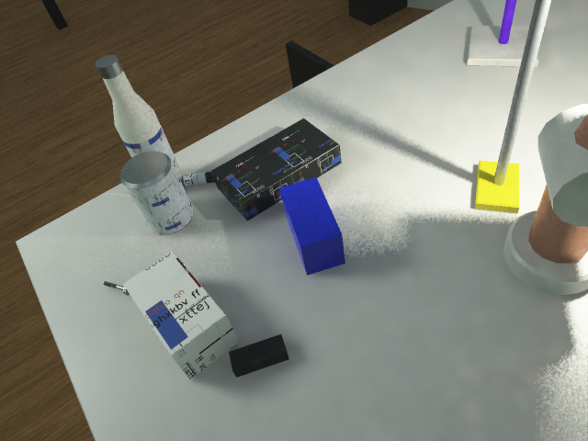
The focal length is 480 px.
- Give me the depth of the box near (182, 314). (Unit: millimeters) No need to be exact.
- about 550 millimetres
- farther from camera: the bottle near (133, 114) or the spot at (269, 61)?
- the spot at (269, 61)
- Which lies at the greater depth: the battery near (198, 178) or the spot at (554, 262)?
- the battery near (198, 178)
